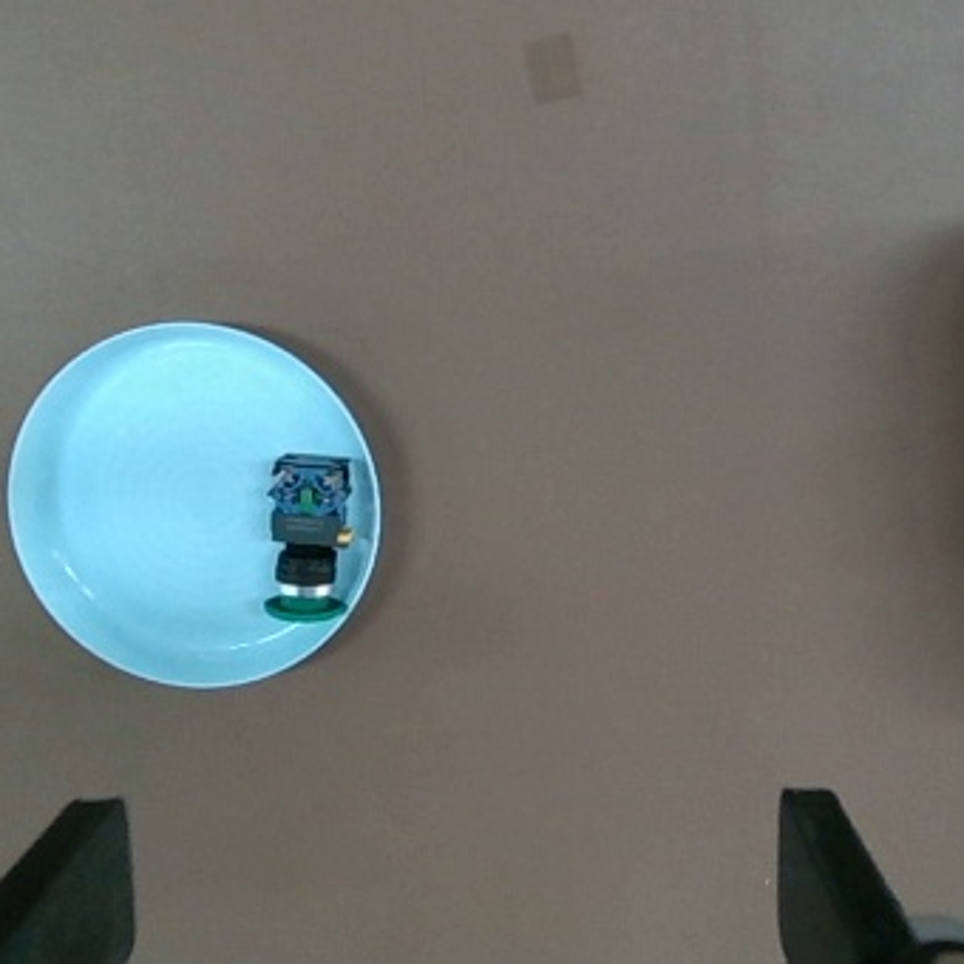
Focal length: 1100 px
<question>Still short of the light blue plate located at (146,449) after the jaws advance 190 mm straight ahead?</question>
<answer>yep</answer>
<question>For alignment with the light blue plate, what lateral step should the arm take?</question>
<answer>left by 183 mm</answer>
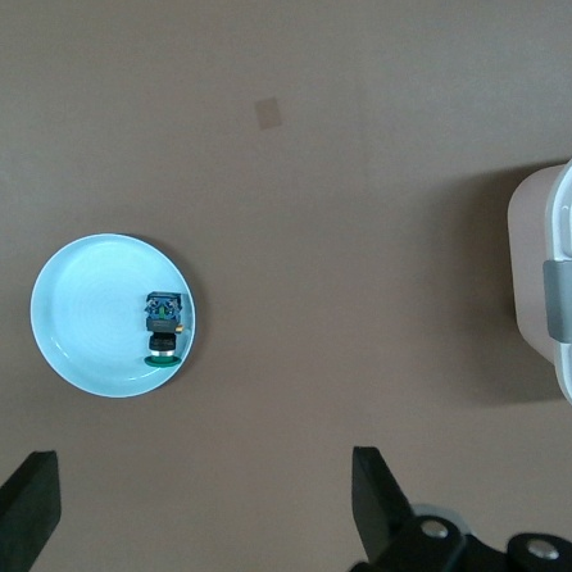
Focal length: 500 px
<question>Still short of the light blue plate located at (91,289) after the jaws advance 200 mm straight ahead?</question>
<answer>yep</answer>
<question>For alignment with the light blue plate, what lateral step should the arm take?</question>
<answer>left by 157 mm</answer>
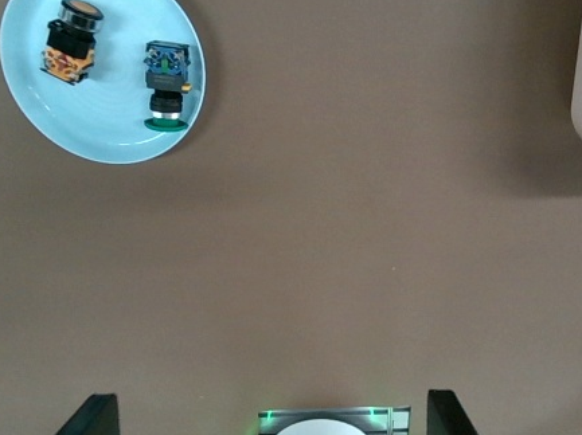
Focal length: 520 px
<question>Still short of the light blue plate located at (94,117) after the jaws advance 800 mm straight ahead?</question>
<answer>nope</answer>
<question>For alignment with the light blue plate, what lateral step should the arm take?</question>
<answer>left by 199 mm</answer>
